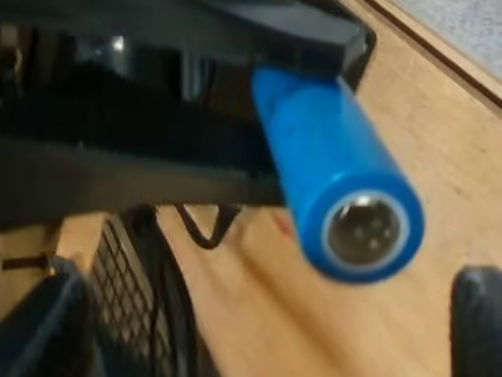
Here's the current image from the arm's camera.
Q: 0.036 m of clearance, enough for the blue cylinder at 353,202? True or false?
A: True
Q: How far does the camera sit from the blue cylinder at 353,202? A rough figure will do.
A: 0.13 m
